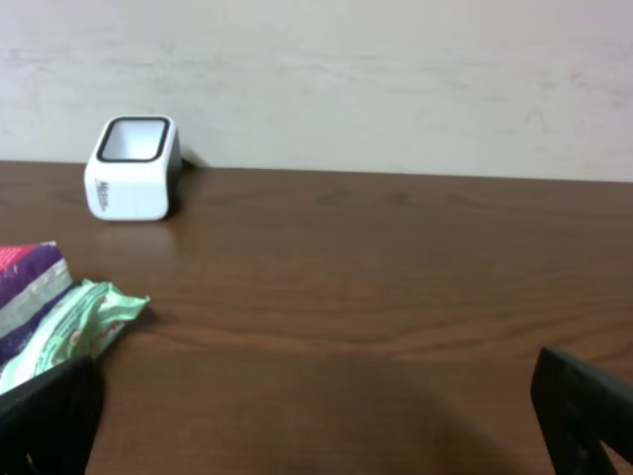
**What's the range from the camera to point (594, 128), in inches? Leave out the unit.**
23

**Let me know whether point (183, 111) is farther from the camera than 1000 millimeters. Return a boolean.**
False

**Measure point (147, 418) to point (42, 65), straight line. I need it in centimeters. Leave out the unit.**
51

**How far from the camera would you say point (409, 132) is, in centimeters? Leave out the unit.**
59

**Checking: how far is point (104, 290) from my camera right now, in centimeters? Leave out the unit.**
30

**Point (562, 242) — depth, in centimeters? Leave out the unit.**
47

